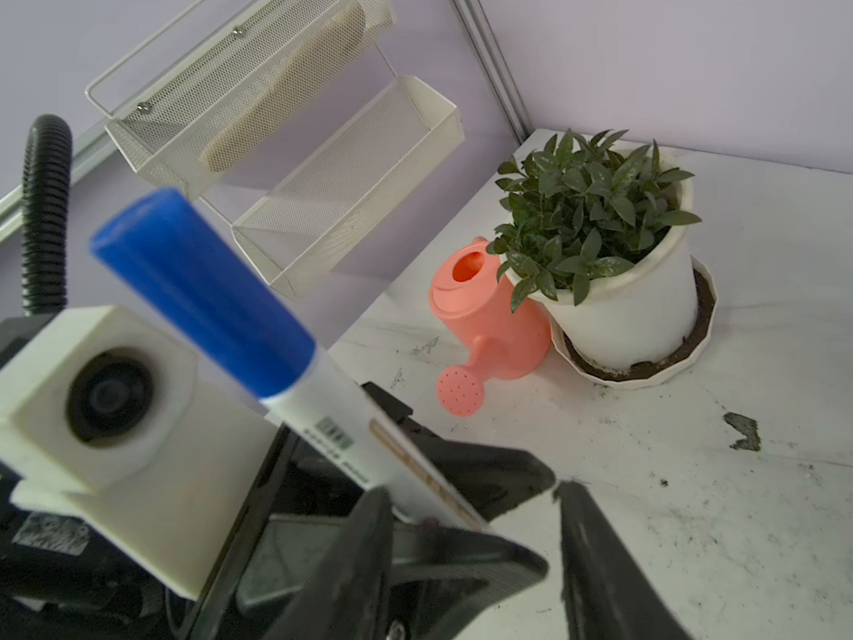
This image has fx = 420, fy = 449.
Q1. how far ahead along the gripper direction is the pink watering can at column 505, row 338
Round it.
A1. ~29 centimeters

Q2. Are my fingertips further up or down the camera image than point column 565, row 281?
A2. down

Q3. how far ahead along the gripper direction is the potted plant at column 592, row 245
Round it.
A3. ~21 centimeters

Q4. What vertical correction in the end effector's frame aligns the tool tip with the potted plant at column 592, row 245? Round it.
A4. down 3 centimeters

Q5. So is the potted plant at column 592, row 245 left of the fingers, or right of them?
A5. right

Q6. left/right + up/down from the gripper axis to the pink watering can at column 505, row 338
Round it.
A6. right 3 centimeters, down 16 centimeters

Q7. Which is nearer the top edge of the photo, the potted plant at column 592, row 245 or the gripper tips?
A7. the potted plant at column 592, row 245

